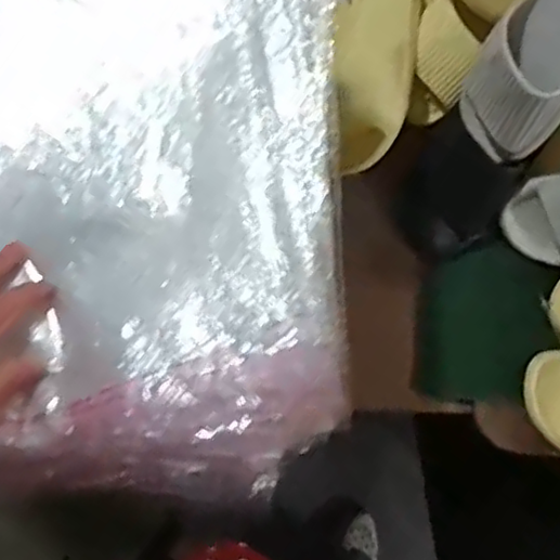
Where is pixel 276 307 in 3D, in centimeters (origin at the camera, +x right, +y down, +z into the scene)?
(-0.2, 1.7, 45.2)

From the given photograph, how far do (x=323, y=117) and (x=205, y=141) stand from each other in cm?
10.5

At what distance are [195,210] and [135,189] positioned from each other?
2.11 inches

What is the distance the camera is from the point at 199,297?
471mm

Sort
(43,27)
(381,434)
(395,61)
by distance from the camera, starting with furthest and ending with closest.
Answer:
1. (381,434)
2. (395,61)
3. (43,27)

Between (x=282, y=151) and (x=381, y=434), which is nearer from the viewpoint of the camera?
(x=282, y=151)

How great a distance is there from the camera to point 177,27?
525mm

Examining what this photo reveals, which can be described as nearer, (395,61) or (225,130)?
(225,130)

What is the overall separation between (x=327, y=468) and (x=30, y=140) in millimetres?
1068

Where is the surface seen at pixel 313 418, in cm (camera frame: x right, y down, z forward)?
(2.4, 9.7, 50.4)

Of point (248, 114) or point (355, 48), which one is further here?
point (355, 48)

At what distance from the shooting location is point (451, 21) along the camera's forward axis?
816 millimetres

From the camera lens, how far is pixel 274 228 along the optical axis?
1.566ft

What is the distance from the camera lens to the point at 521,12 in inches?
25.61

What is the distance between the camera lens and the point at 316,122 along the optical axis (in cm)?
54.3

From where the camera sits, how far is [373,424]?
145.1 cm

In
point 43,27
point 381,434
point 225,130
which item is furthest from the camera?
point 381,434

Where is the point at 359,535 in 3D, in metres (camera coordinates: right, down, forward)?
(0.160, 0.507, 1.438)

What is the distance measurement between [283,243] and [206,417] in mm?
125

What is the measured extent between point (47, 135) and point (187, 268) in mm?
162

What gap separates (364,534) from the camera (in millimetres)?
1435

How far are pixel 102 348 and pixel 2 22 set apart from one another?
271 mm

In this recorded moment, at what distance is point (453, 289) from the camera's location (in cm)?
81.8
